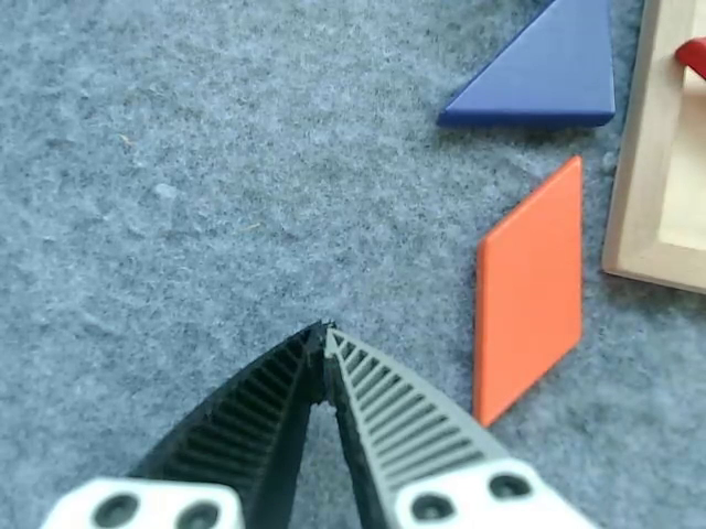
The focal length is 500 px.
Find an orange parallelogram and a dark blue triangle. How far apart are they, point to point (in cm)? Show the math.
Orange parallelogram: pixel (530, 291), depth ~ 12.7 cm
Dark blue triangle: pixel (552, 72), depth ~ 13.1 cm
Offset across the image ~ 5.8 cm
Depth offset = 13.1 - 12.7 = 0.4 cm
Straight-line distance = sqrt(offset across the image**2 + depth offset**2) = sqrt(5.8**2 + 0.4**2) = 5.8 cm
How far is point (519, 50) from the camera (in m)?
0.131
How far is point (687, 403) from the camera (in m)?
0.133
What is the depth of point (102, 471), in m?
0.130
